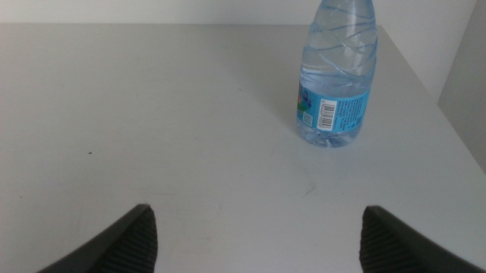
Horizontal and vertical move so the jaws point at the bottle? Measure in cm.
Right 7.3 cm; up 3.9 cm.
Guess how far the bottle is from the lens. Measure in cm.
28.5 cm.
